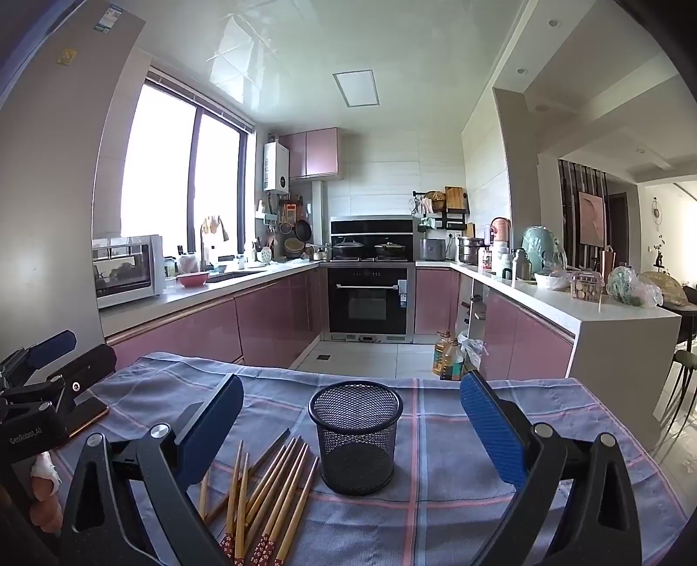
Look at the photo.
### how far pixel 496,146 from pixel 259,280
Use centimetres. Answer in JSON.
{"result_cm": 192.0}

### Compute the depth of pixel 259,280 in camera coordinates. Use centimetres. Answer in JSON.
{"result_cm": 145.0}

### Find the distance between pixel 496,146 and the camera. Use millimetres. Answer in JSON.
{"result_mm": 1538}

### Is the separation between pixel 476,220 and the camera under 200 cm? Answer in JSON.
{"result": false}

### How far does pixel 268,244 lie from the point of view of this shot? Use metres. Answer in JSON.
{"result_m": 2.506}

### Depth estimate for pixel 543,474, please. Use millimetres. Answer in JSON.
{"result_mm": 42}

